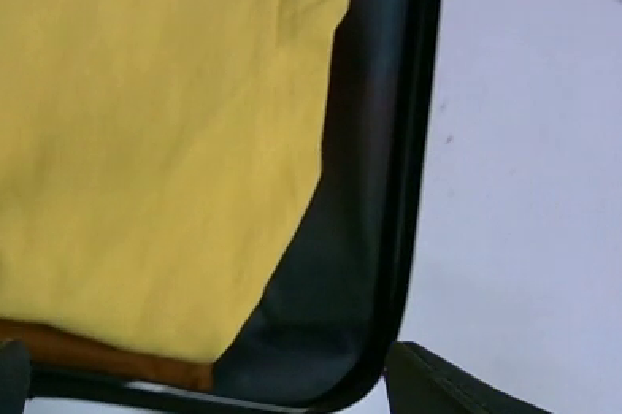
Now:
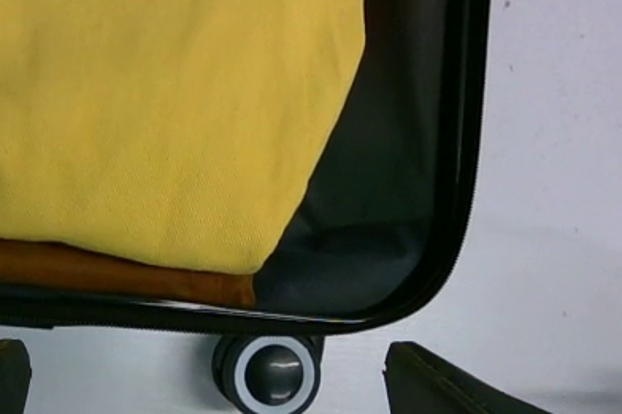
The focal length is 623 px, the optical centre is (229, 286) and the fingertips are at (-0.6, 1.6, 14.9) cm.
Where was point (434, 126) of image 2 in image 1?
[375, 244]
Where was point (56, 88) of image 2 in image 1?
[58, 193]
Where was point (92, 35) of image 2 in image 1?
[93, 152]
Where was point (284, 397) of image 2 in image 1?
out of view
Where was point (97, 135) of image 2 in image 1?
[89, 236]
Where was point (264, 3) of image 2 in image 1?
[238, 140]
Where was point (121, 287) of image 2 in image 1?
[94, 366]
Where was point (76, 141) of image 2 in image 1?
[71, 239]
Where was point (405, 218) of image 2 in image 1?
[347, 321]
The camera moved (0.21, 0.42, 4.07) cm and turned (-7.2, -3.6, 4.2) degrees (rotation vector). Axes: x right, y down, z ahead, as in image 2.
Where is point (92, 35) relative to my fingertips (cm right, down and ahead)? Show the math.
Same point in image 1: (93, 152)
Lens distortion: small
Corrected for the turn = (93, 152) rotated by (7.2, 3.6, -4.2) degrees = (117, 79)
Parallax in y = 79 − 35 = 44 px
Pixels from centre = 79 − 286 = -207 px
Depth = (focal length × move down − pixels from centre × move ahead) ÷ parallax = (623 × 0.42 − (-207) × 4.07) ÷ 44 = (261.66 − (-842.49)) ÷ 44 = 1104.15 ÷ 44 = 25.1 cm
Right of the camera = (x − centre x) × depth ÷ focal length = (92 − 229) × 25.1 ÷ 623 = -5.5 cm
Down from the camera = (y − centre y) × depth ÷ focal length = (35 − 286) × 25.1 ÷ 623 = -10.1 cm
Offset = (right, down, depth) − fingertips = (-5.5, -10.1, 25.1) − (-0.6, 1.6, 14.9) = (-4.9, -11.7, 10.2) cm
If I closed now, would that point be between the fingertips? no
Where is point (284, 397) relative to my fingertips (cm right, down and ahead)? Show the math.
Same point in image 1: out of view, so can't triangulate
Estimated depth ≈ 33.9 cm
Right of the camera = (x − centre x) × depth ÷ focal length = (284 − 229) × 33.9 ÷ 623 = 3.0 cm
Down from the camera = (y − centre y) × depth ÷ focal length = (397 − 286) × 33.9 ÷ 623 = 6.0 cm
Offset = (right, down, depth) − fingertips = (3.0, 6.0, 33.9) − (-0.6, 1.6, 14.9) = (3.6, 4.4, 19.0) cm
If I closed now, would that point be between the fingertips? no
